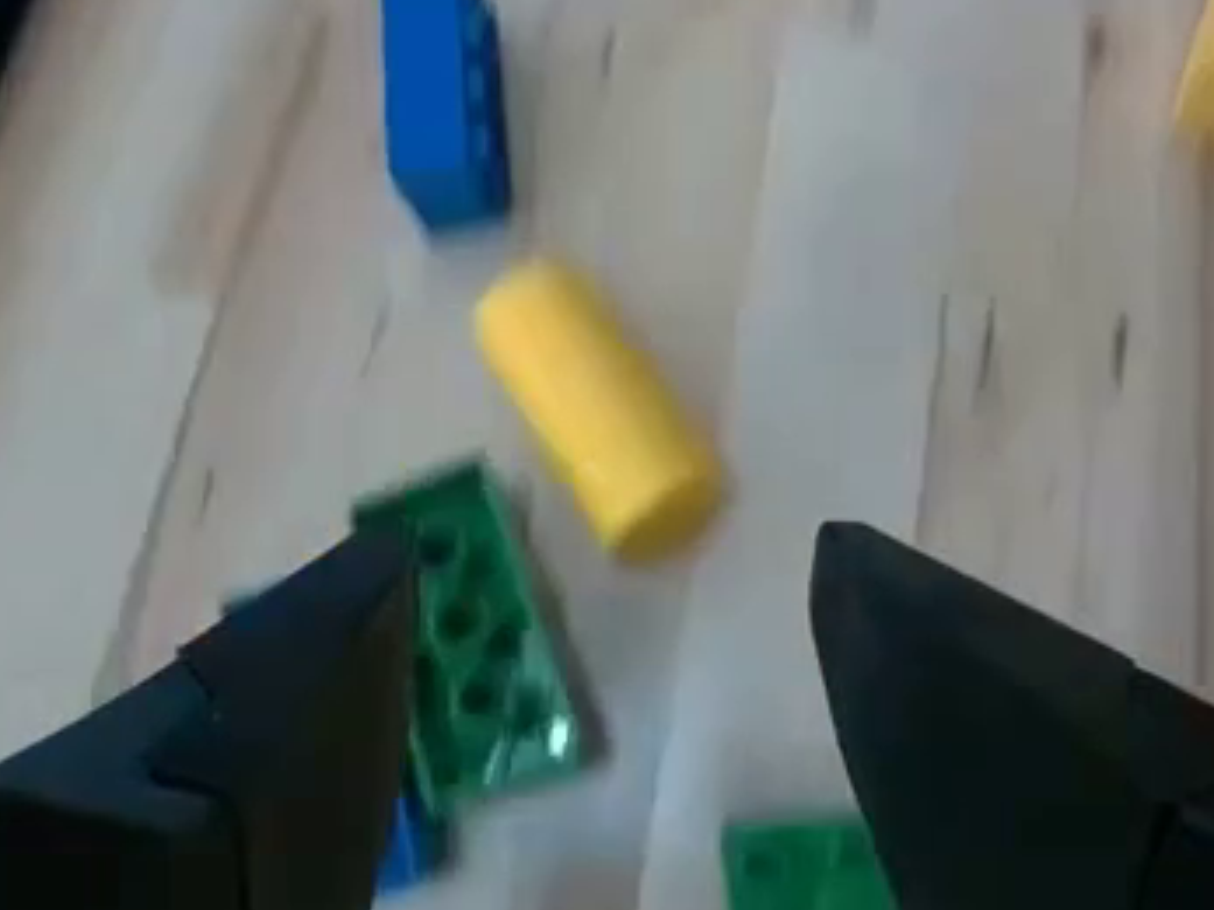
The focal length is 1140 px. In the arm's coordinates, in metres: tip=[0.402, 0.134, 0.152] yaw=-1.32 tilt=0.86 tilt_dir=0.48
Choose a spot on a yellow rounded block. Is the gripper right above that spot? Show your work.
Yellow rounded block: at (593, 407)
Spot straight below the gripper: (754, 779)
Gap right in the image ≈ -0.023 m
Gap up in the image ≈ 0.069 m
Image right, in the arm's axes = (cos(yaw), sin(yaw)) = (cos(-1.32), sin(-1.32)) = (0.248, -0.969)
Image up, in the arm's axes = (-sin(yaw), cos(yaw)) = (0.969, 0.248)
Move = gap right * image right + gap up * image up = -0.023 * (0.248, -0.969) + 0.069 * (0.969, 0.248) = (0.061, 0.039) m
Target = tip + move = (0.402, 0.134) + (0.061, 0.039) = (0.463, 0.173) m
Distance to move = sqrt(0.061^2 + 0.039^2) = 0.072 m
Lined up (within 0.02 m)? 0.072 >= 0.02, so no
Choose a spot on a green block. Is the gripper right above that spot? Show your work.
Green block: at (484, 631)
Spot straight below the gripper: (754, 779)
Gap right in the image ≈ -0.049 m
Gap up in the image ≈ 0.027 m
Image right, in the arm's axes = (cos(yaw), sin(yaw)) = (cos(-1.32), sin(-1.32)) = (0.248, -0.969)
Image up, in the arm's axes = (-sin(yaw), cos(yaw)) = (0.969, 0.248)
Move = gap right * image right + gap up * image up = -0.049 * (0.248, -0.969) + 0.027 * (0.969, 0.248) = (0.014, 0.054) m
Target = tip + move = (0.402, 0.134) + (0.014, 0.054) = (0.416, 0.188) m
Distance to move = sqrt(0.014^2 + 0.054^2) = 0.056 m
Lined up (within 0.02 m)? 0.056 >= 0.02, so no
